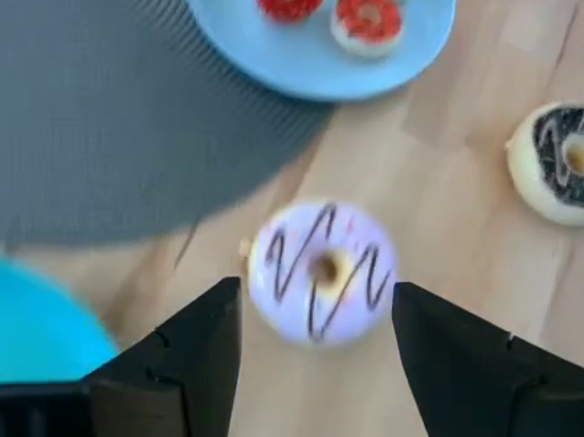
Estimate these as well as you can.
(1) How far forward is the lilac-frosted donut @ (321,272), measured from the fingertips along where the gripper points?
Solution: 4.8 in
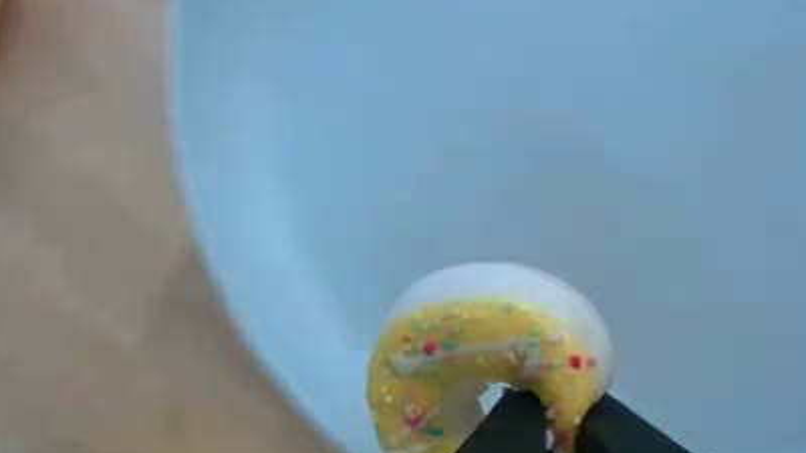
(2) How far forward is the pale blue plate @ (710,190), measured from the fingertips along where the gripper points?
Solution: 1.8 in
